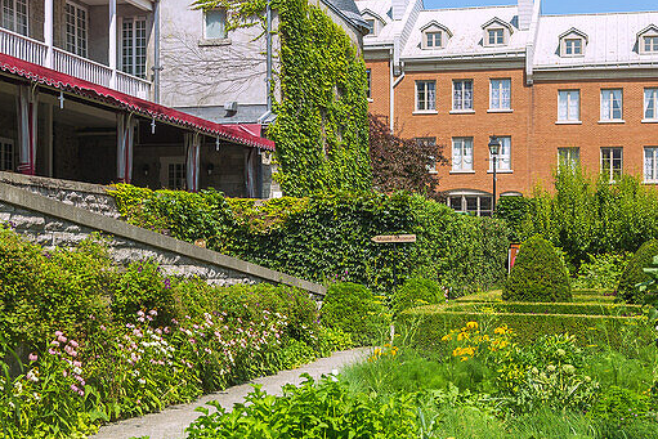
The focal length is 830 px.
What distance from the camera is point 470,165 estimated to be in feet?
130

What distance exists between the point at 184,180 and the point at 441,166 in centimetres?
1959

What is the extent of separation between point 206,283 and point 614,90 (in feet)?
107

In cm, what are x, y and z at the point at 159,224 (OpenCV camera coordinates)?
(-286, 10, 1410)

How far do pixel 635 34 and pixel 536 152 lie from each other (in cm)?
760

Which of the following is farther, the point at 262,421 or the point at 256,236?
the point at 256,236

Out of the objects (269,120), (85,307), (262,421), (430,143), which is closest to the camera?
(262,421)

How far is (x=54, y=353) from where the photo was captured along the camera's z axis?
6975 mm

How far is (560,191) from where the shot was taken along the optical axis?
30.2 metres

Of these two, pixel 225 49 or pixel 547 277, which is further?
pixel 225 49

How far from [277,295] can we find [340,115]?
11.5 meters

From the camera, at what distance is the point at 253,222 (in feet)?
53.0

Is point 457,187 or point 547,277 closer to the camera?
point 547,277

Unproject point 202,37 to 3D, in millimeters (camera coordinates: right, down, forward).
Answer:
(-3314, -4759, 22257)

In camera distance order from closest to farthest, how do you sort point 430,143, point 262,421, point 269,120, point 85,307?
point 262,421, point 85,307, point 269,120, point 430,143

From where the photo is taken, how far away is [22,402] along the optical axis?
6.57 meters

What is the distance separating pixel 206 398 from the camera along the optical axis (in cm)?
886

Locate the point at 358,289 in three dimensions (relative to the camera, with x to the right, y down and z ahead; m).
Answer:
(0.52, 1.22, 14.49)

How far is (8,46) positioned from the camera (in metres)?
18.1

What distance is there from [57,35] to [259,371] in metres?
14.4

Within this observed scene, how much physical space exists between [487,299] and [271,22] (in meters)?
10.0

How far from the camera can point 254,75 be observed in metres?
21.9

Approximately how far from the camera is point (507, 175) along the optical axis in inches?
1535
